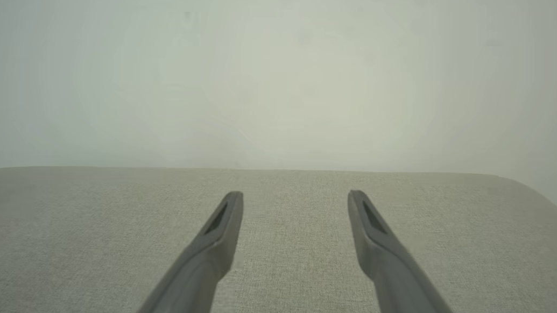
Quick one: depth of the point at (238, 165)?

24.4 inches

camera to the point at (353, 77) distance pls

19.9 inches

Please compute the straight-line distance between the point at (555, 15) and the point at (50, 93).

39.6 inches

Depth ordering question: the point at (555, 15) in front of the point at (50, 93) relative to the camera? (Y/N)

Y

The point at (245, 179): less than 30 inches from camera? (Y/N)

Y

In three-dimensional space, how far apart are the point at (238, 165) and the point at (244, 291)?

16.2 inches

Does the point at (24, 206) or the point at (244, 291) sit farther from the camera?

the point at (24, 206)

